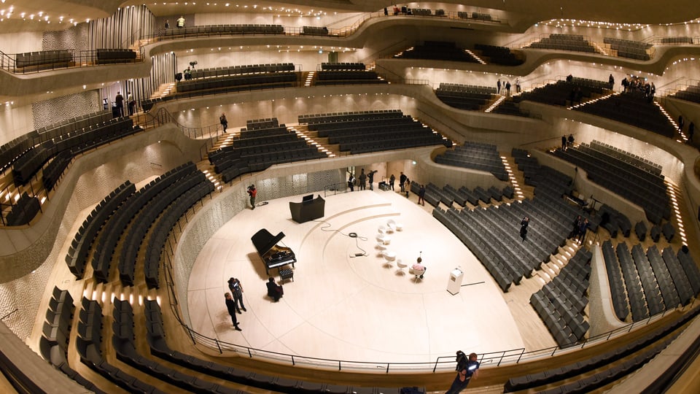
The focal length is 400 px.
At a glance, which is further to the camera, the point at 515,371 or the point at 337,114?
the point at 337,114

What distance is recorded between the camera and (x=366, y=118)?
20453mm

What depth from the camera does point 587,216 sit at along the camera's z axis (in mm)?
13445

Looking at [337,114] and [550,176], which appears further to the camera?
[337,114]

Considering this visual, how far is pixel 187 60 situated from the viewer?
19.6 meters

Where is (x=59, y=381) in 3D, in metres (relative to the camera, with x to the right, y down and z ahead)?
(-2.71, 1.72, 3.73)

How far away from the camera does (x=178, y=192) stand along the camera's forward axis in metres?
12.3

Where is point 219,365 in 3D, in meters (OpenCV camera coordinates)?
(-2.03, 2.63, 6.24)

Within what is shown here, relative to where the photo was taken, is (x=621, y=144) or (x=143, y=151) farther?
(x=621, y=144)

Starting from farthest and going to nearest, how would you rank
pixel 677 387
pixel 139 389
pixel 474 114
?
pixel 474 114
pixel 139 389
pixel 677 387

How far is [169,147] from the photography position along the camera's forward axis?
14688 millimetres

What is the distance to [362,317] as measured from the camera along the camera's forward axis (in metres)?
9.55

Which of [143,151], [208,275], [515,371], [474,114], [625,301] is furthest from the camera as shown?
[474,114]

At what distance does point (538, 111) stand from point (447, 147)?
489cm

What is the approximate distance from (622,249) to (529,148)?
950cm

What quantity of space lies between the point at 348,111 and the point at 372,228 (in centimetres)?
933

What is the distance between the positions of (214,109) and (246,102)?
1.51 meters

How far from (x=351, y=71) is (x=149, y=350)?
1789 cm

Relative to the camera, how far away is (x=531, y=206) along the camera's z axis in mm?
14453

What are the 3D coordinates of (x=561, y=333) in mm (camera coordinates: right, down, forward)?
(4660, 3002, 8836)

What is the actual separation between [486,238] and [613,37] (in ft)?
62.0

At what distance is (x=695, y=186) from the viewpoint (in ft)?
36.8

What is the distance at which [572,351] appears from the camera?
7.47 meters
